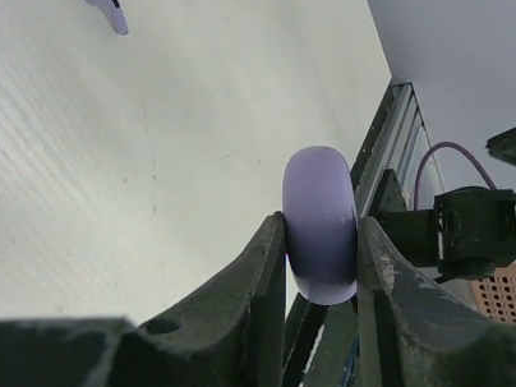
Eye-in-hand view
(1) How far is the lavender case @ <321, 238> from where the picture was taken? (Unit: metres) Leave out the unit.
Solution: 0.134
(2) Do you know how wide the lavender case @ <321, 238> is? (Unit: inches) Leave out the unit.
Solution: 0.8
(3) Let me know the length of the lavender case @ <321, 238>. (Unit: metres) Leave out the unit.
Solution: 0.046
